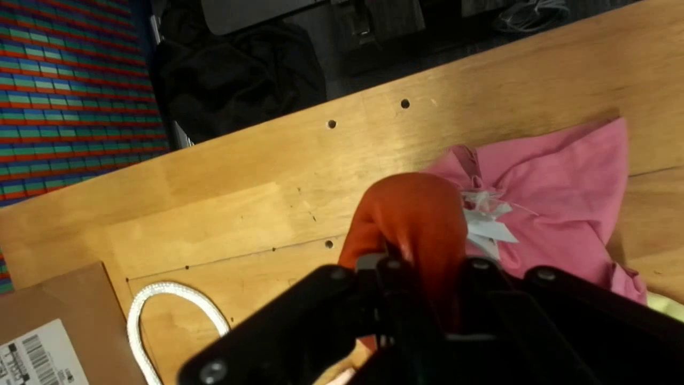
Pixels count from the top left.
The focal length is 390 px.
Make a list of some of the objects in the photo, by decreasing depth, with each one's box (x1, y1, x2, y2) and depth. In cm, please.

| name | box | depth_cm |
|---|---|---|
| black fabric | [152, 0, 327, 143] | 135.7 |
| brown cardboard box | [0, 263, 145, 385] | 47.2 |
| pink cloth | [426, 118, 646, 304] | 33.4 |

